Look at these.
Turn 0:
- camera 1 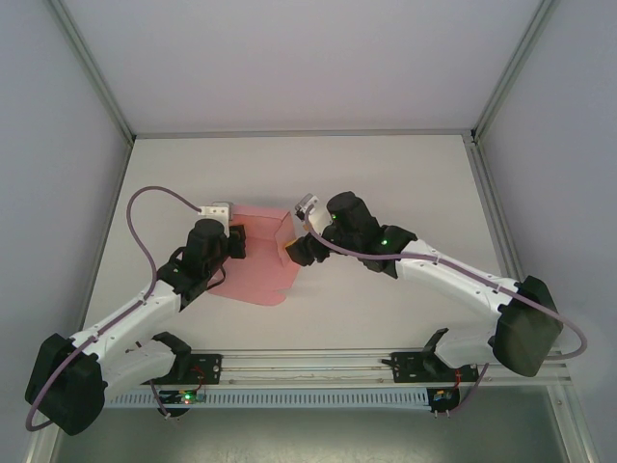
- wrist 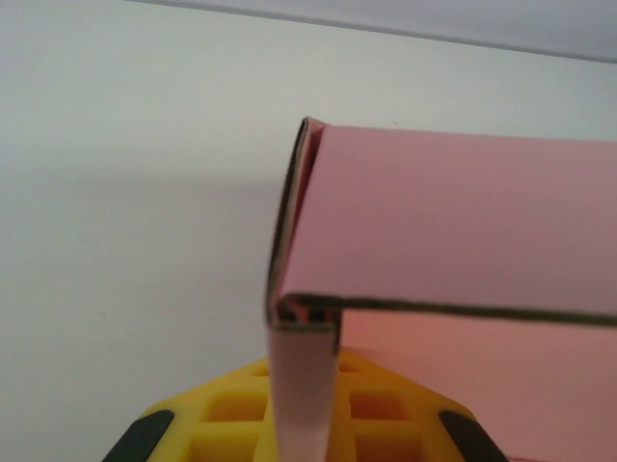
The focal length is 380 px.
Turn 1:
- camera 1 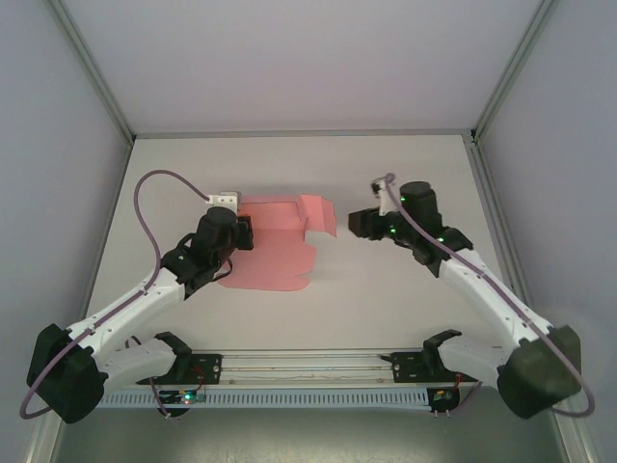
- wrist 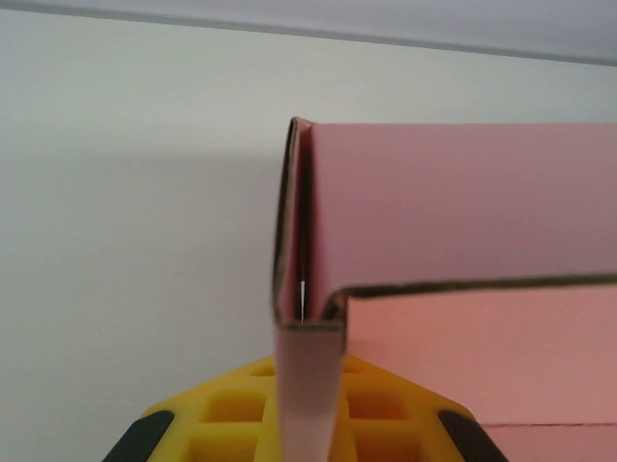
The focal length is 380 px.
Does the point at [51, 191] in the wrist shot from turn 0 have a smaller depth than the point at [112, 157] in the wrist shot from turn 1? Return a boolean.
True

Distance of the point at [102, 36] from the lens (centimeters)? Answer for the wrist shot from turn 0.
36.3 cm

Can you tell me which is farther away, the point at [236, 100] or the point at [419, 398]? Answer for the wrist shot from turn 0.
The point at [236, 100]

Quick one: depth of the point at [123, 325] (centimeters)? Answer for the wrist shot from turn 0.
22.5 cm

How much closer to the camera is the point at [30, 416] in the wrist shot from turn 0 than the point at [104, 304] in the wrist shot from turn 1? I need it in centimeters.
6.8 cm

